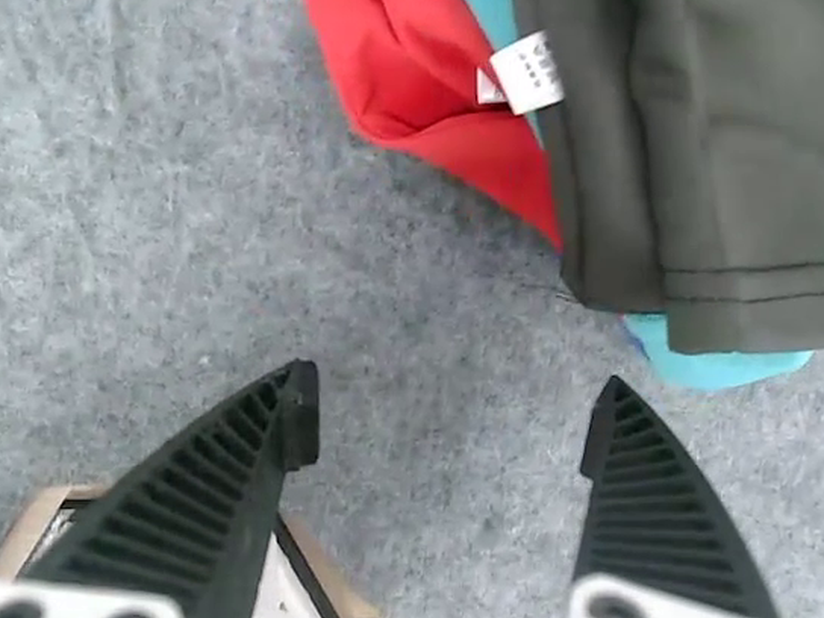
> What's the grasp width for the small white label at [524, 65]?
0.5 inches
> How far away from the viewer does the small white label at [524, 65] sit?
5.8 inches
